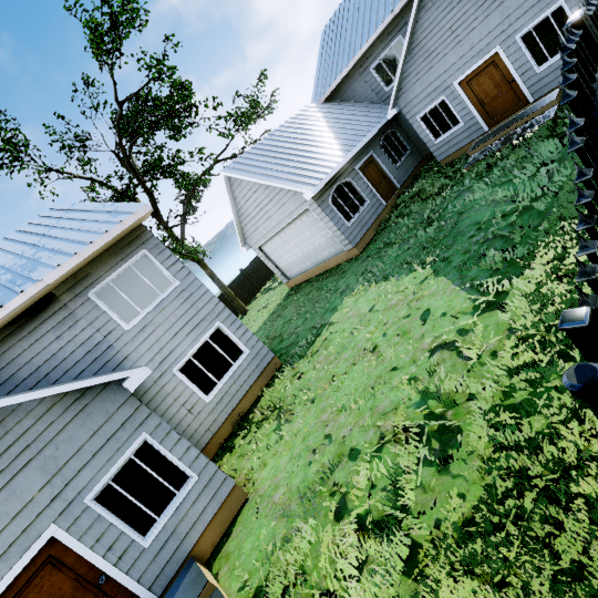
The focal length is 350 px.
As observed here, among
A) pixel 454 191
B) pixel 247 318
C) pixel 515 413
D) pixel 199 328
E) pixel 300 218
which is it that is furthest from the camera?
pixel 247 318

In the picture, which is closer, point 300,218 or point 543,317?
point 543,317

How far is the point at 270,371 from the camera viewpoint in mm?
11399

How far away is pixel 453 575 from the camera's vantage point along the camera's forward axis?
392 centimetres

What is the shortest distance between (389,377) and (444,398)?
1.35 meters

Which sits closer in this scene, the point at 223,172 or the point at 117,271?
the point at 117,271

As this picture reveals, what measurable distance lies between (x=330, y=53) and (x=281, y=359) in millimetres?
17722

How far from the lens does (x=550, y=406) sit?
182 inches

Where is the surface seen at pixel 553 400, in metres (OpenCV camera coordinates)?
(3.26, 1.30, 4.67)

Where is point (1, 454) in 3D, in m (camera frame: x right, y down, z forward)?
(-4.65, 2.43, 5.41)

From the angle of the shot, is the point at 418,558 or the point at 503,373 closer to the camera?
the point at 418,558

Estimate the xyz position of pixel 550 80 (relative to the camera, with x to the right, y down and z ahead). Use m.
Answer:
(8.25, -7.19, 11.87)

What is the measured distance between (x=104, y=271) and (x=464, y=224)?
392 inches

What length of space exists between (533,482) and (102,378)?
251 inches

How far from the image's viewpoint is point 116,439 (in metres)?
6.23

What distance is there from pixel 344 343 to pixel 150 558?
613 cm

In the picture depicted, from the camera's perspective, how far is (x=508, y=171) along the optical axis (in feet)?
35.5

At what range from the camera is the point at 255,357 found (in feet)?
36.8

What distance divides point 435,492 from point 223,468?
595cm

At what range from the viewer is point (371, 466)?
5694mm

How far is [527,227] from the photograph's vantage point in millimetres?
7963

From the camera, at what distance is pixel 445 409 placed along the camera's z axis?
18.0 ft

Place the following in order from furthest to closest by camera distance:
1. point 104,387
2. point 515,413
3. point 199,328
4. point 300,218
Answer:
1. point 300,218
2. point 199,328
3. point 104,387
4. point 515,413
